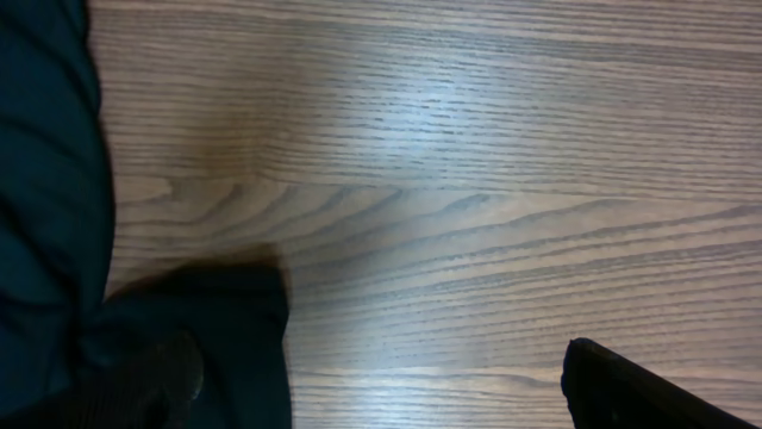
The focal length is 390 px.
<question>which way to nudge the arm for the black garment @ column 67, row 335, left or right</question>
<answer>Left</answer>
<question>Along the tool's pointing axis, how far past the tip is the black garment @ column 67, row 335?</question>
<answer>8.9 centimetres</answer>
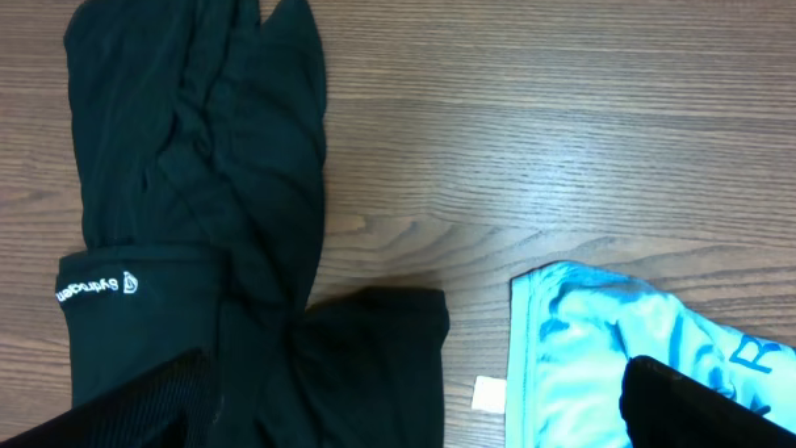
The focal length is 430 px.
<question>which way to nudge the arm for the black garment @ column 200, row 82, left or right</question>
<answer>Left</answer>
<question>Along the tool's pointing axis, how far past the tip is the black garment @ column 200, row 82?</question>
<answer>24.5 centimetres</answer>
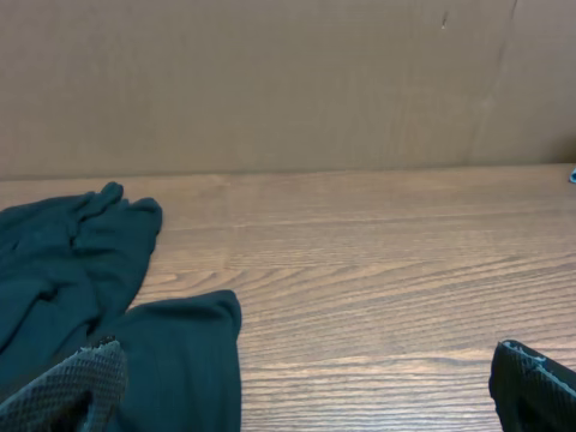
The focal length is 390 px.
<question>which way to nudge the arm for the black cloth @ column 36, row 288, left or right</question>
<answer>Left</answer>
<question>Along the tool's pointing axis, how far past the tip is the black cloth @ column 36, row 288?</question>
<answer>19.5 centimetres</answer>
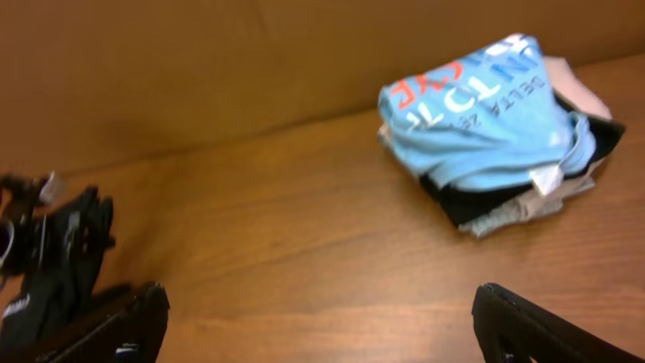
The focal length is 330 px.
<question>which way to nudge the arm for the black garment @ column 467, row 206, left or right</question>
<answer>Right</answer>
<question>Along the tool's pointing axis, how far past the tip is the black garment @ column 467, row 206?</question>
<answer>30.9 centimetres</answer>
